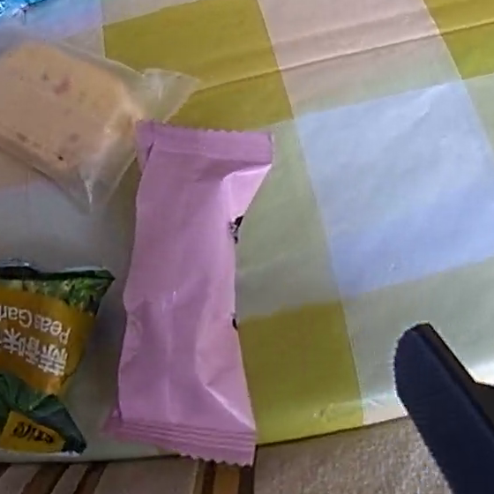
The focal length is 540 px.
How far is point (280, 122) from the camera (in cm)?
16.1
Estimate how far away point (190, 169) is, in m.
0.136
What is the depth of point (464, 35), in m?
0.157
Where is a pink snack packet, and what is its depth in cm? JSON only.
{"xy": [181, 399], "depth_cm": 12.4}
